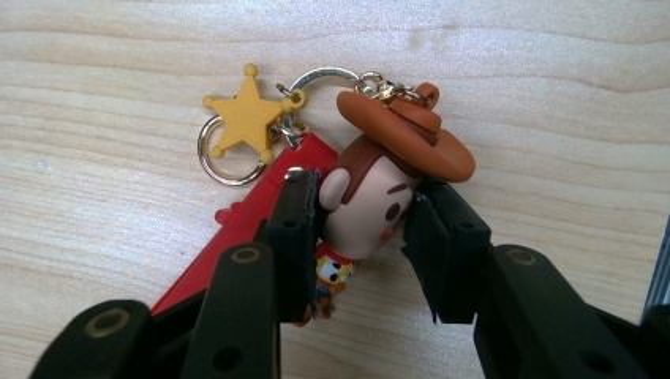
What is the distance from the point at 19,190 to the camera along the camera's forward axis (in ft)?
0.38

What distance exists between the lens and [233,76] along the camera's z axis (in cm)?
10.8

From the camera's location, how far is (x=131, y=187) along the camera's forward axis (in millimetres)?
113

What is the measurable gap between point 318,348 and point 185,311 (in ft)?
0.21

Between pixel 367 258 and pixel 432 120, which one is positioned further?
pixel 367 258

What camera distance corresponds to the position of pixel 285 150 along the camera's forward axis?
105 mm

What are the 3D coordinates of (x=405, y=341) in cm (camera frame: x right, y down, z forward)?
(2.4, 5.1, 11.5)

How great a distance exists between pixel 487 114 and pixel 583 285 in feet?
0.21

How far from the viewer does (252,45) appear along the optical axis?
10.7cm

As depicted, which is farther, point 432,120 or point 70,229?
point 70,229

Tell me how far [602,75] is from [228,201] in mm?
124

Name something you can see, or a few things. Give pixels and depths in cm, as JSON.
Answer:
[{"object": "cowboy figure keychain", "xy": [375, 198], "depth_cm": 7.8}]

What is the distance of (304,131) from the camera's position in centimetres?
10.6

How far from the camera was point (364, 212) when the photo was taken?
79mm

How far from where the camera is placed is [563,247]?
11.1 centimetres

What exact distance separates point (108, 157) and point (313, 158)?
0.07 meters

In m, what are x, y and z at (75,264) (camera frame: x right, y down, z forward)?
(-0.088, 0.025, 0.116)
